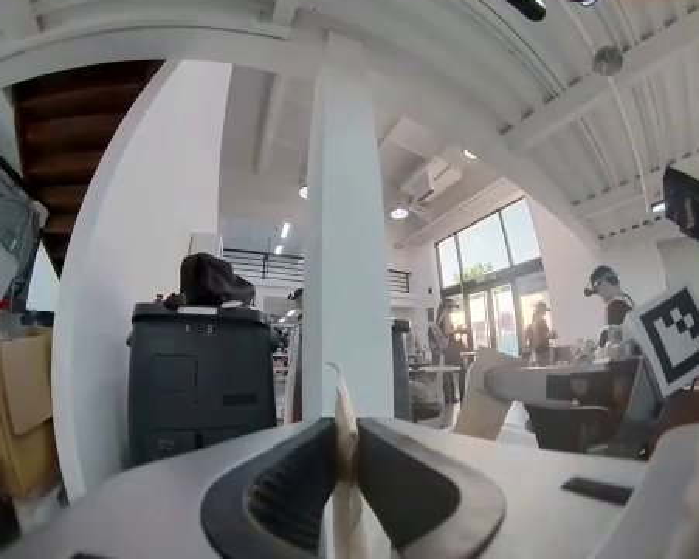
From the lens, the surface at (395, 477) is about 0.07 metres away.
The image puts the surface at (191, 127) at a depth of 1.32 metres.
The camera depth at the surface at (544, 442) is 0.13 metres.
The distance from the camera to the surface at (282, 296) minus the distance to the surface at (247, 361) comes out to 5.23 metres.
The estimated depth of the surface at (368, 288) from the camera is 0.64 metres.
